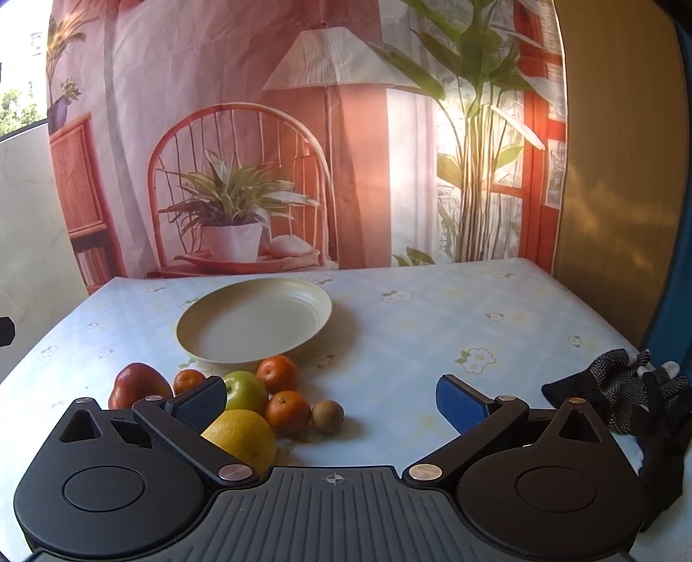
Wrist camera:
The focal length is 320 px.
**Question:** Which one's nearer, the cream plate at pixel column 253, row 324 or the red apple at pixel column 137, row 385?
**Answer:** red apple

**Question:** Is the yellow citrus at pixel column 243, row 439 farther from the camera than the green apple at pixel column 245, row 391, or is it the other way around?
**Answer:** green apple

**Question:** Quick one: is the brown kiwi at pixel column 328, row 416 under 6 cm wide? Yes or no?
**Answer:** yes

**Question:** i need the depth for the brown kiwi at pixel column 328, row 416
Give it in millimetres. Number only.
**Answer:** 245

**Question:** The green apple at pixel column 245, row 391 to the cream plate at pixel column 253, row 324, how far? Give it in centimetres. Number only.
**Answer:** 16

